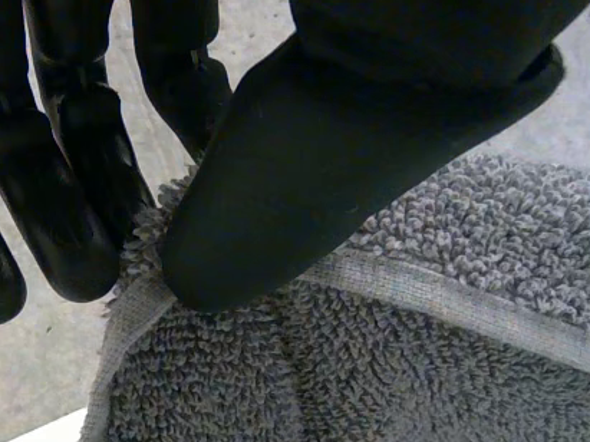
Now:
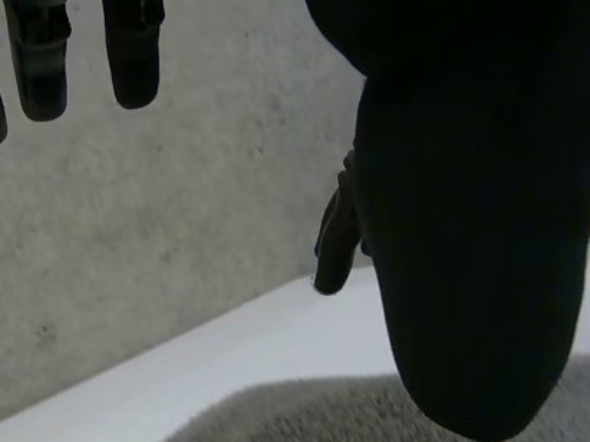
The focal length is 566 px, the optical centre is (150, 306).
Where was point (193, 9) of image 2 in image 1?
out of view
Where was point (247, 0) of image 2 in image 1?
out of view
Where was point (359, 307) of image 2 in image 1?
out of view
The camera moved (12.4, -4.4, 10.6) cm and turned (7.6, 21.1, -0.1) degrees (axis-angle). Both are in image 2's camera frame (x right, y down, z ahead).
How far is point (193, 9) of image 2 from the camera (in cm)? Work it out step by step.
Match in image 1: out of view, so can't triangulate
Depth by eye ≈ 80.7 cm
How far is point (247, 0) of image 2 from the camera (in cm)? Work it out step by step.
Match in image 1: out of view, so can't triangulate
Depth by eye ≈ 86.5 cm
